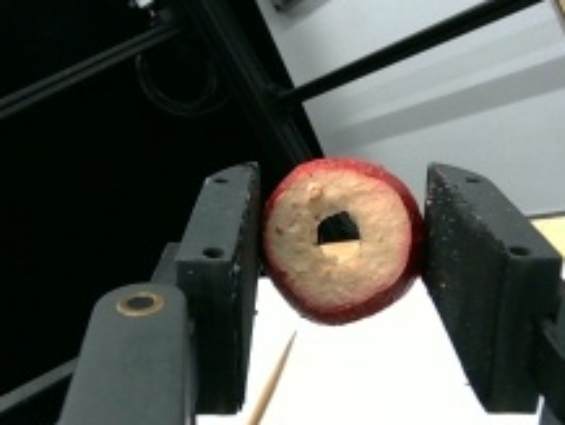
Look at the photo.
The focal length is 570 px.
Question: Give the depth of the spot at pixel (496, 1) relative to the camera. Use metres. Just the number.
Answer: 1.03

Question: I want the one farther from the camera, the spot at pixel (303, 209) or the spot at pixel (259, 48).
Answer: spot at pixel (259, 48)

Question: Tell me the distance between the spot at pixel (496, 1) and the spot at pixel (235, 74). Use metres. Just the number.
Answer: 0.74

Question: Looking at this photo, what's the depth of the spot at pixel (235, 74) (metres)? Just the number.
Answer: 1.54

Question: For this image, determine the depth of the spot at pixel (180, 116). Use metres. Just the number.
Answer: 1.58

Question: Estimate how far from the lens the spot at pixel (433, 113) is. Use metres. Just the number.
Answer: 1.59

